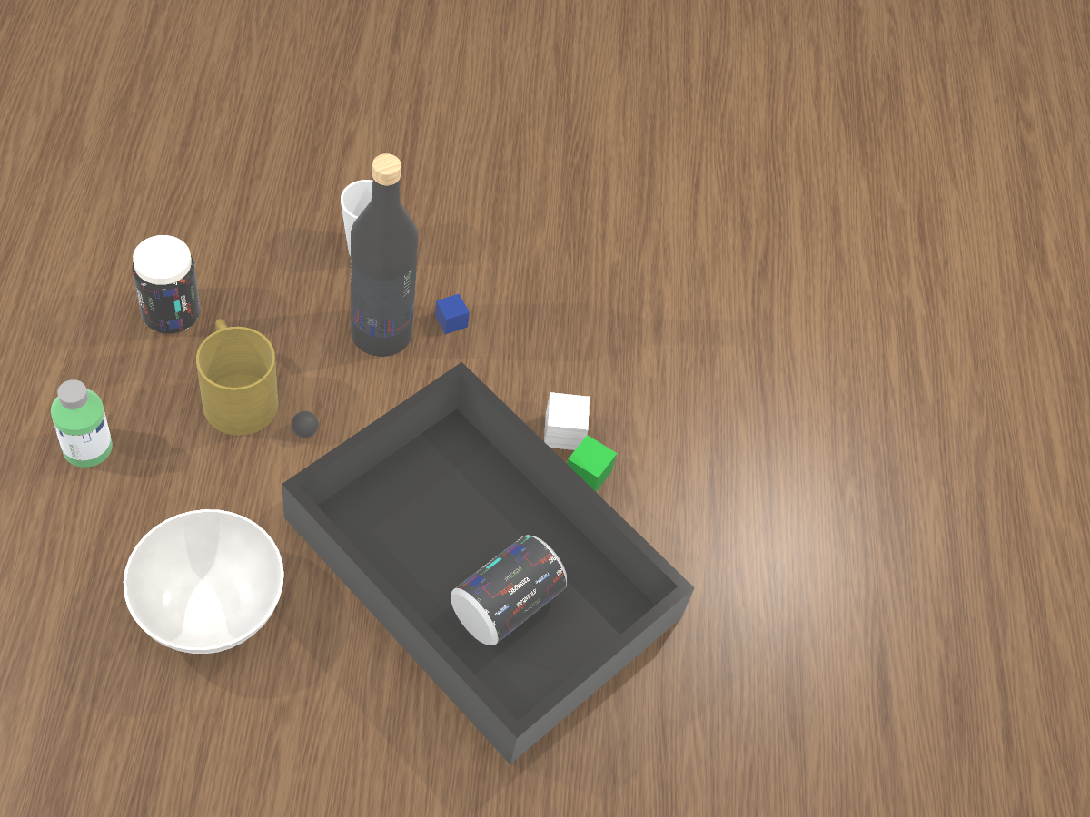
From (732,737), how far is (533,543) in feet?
0.974

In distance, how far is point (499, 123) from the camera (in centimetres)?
204.6

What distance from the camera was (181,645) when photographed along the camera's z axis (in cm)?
150.8

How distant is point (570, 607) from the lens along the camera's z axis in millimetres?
1648

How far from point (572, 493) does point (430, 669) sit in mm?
255

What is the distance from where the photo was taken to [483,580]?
157.5cm

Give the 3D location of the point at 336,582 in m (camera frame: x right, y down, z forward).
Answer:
(-0.230, 0.192, 1.636)

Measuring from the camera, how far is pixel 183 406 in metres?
1.740

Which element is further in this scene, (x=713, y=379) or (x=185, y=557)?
(x=713, y=379)

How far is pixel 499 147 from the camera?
79.58 inches

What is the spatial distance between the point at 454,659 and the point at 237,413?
1.300 feet

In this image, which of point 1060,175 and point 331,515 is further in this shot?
point 1060,175

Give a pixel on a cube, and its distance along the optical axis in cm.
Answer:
(451, 313), 181.8 cm

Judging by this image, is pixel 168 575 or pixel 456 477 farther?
pixel 456 477

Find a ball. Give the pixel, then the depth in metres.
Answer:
(304, 424), 1.710 metres

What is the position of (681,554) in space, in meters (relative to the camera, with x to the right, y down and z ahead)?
(0.157, 0.167, 1.704)

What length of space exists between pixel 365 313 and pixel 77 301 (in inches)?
14.28

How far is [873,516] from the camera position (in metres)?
1.761

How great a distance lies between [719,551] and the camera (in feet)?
5.615
